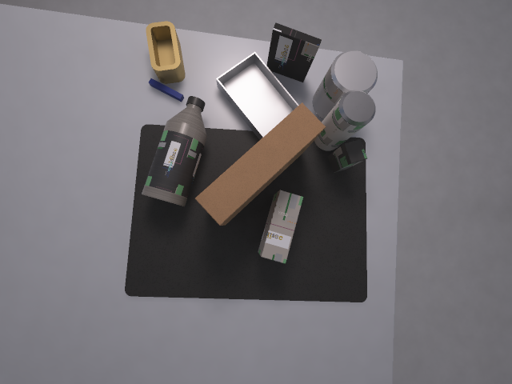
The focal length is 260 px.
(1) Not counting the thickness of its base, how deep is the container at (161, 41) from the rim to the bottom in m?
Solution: Roughly 0.034 m.
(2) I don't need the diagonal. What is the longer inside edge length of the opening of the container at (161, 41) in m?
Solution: Roughly 0.075 m.
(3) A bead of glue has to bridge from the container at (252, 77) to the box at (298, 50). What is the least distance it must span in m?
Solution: Roughly 0.009 m.
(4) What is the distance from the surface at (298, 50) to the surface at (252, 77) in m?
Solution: Roughly 0.105 m.
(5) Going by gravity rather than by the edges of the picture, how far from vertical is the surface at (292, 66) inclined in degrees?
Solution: Roughly 0°.
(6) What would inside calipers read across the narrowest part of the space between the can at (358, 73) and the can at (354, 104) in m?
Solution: Roughly 0.007 m.
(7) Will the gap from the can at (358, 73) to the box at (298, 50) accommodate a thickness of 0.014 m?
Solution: Yes.
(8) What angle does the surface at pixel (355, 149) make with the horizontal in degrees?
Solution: Roughly 0°.
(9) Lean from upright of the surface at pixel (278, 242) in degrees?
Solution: Roughly 90°.
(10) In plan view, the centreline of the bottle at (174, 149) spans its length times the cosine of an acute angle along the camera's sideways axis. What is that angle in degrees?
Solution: Roughly 74°.
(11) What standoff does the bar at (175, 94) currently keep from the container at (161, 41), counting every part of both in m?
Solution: Roughly 0.006 m.
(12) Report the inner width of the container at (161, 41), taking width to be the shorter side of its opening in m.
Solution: Roughly 0.034 m.
